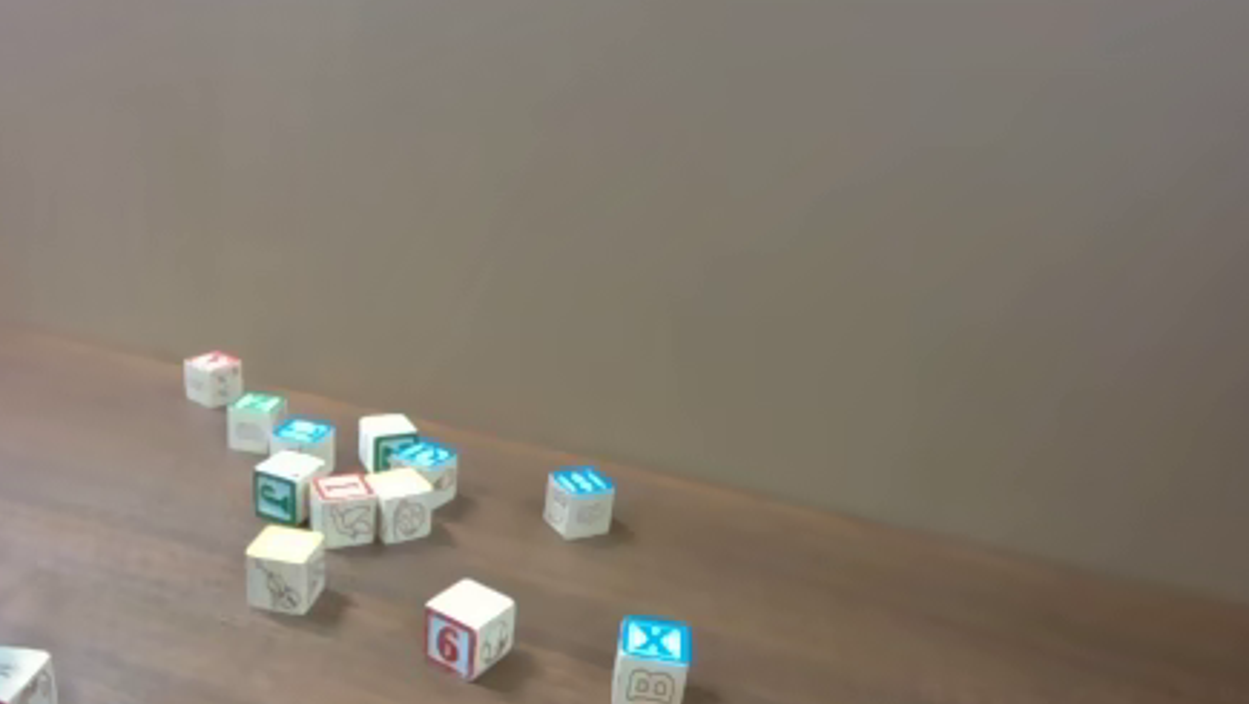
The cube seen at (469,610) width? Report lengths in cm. 3.7
